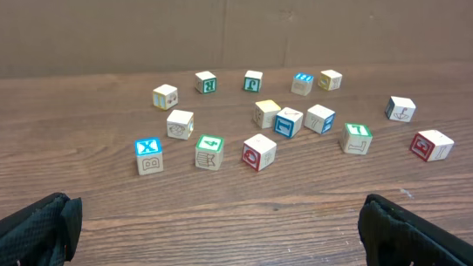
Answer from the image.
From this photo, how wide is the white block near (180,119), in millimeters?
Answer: In reality, the white block near (180,119) is 37 mm wide.
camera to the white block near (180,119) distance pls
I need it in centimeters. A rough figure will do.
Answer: Relative to the camera, the white block near (180,119) sits at a depth of 40 cm.
